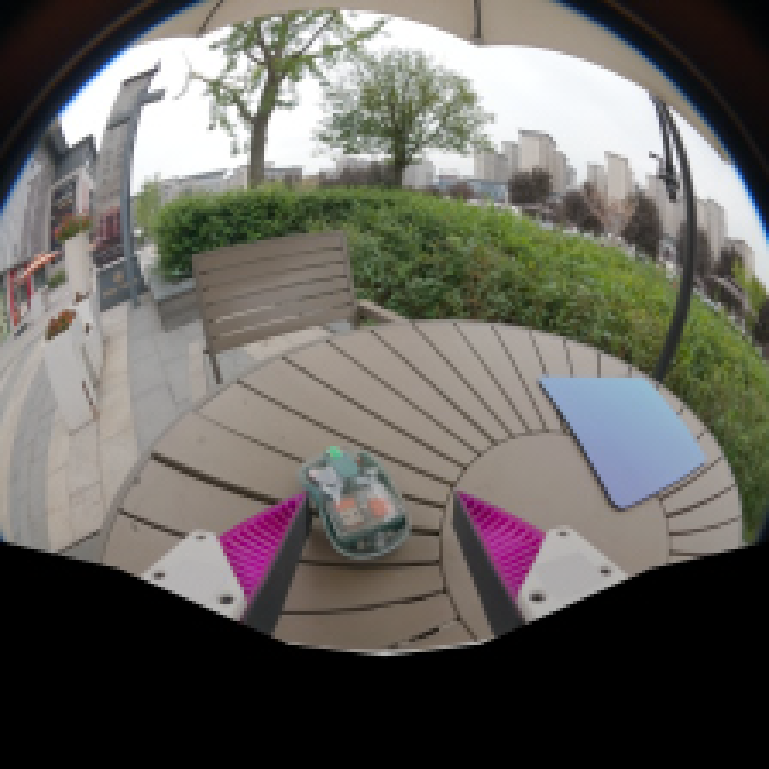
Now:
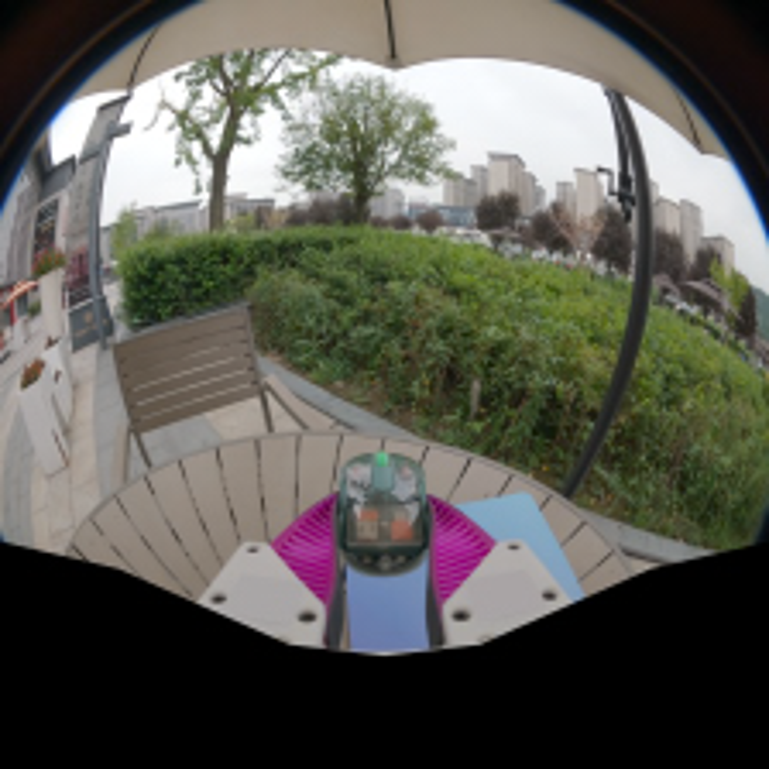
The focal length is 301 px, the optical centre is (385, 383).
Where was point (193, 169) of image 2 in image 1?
[230, 133]
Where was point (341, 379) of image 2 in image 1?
hidden
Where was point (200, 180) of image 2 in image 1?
[237, 142]
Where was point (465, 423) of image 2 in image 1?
hidden
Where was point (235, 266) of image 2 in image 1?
[280, 220]
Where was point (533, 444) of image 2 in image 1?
hidden
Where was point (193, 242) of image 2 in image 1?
[238, 196]
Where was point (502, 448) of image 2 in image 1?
hidden
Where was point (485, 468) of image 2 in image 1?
[611, 361]
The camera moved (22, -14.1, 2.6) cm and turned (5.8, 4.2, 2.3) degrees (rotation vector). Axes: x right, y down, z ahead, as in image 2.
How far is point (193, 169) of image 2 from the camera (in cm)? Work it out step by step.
In image 1: (230, 133)
Lens distortion: too large to triangulate
Estimated depth: about 329.1 cm
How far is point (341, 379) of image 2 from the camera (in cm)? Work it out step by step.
In image 1: hidden, so can't triangulate
Estimated depth: about 216.3 cm
